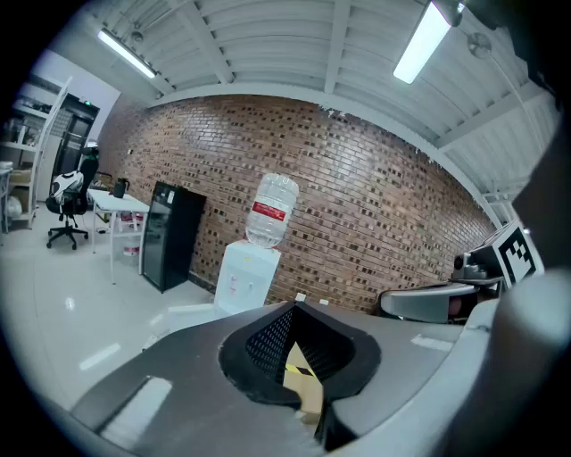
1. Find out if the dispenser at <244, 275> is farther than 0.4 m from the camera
yes
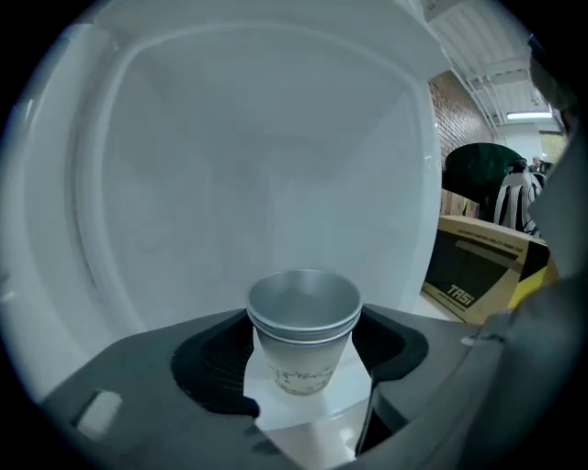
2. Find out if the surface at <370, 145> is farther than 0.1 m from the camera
yes
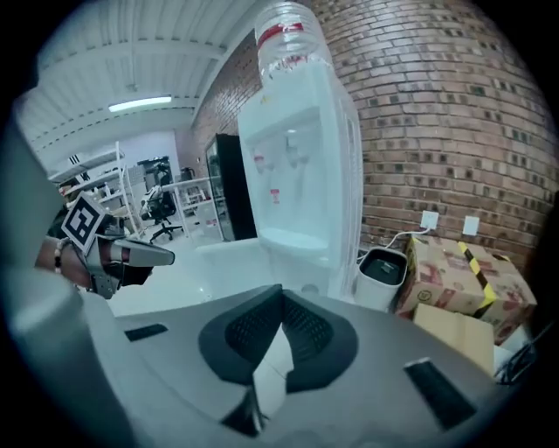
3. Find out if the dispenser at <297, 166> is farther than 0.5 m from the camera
no
